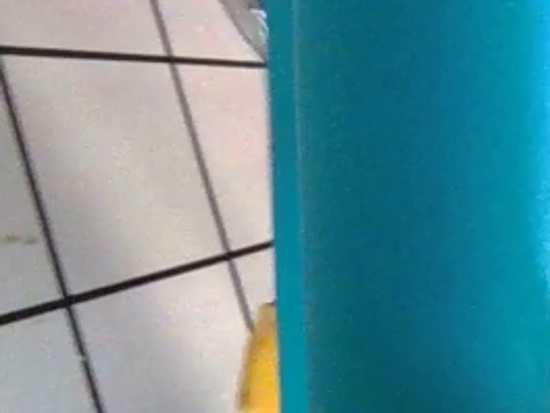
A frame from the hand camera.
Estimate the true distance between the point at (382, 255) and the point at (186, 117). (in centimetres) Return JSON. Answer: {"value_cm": 36.0}
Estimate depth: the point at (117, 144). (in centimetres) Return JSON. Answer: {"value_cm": 37.6}
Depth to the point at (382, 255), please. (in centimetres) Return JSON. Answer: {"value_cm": 6.3}
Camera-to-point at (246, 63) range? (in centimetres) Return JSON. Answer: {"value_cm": 47.1}
